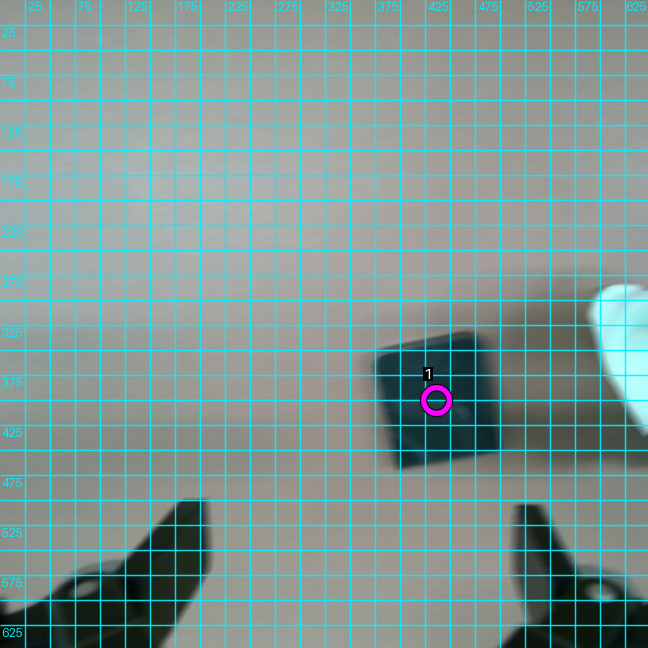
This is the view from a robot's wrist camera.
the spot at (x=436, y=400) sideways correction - right: 4 centimetres
